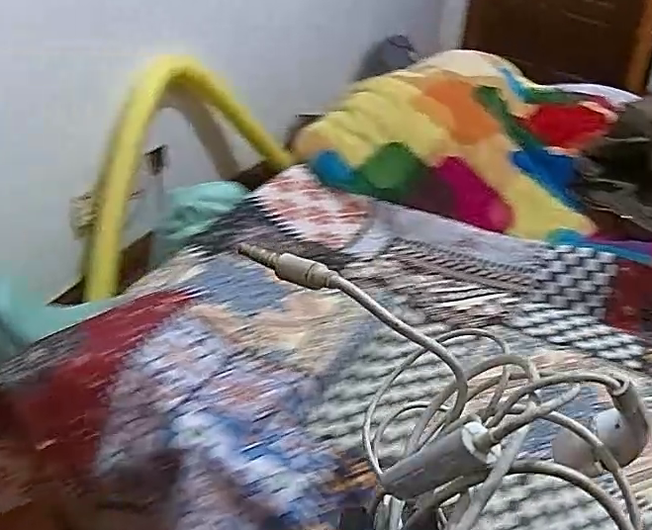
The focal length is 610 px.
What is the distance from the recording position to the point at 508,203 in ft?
2.843

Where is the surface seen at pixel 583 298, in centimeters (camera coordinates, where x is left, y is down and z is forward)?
(-32.9, 3.5, 73.3)

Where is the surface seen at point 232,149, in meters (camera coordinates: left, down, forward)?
(0.274, -0.342, 1.756)

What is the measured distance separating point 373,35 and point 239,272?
1.915 m

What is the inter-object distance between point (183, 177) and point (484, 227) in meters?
0.996

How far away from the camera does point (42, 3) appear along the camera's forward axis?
1018 millimetres

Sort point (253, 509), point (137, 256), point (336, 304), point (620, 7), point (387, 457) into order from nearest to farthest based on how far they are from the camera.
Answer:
1. point (253, 509)
2. point (387, 457)
3. point (336, 304)
4. point (137, 256)
5. point (620, 7)

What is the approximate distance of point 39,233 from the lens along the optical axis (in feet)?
3.962

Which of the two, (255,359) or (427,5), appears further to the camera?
(427,5)

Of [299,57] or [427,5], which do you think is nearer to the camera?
[299,57]

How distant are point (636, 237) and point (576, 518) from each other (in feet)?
1.520

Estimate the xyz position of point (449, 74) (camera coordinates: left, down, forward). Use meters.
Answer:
(-0.211, -0.346, 1.037)

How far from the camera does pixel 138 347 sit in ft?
1.694

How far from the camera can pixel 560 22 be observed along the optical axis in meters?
2.660

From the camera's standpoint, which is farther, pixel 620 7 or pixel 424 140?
pixel 620 7

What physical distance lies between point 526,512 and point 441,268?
44.0 cm

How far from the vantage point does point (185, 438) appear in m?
0.443

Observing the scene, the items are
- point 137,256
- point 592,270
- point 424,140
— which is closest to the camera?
point 592,270

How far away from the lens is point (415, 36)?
268.4cm

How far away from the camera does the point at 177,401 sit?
1.540 ft

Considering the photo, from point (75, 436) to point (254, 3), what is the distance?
1423mm

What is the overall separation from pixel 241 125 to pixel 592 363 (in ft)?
4.134

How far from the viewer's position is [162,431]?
17.84 inches
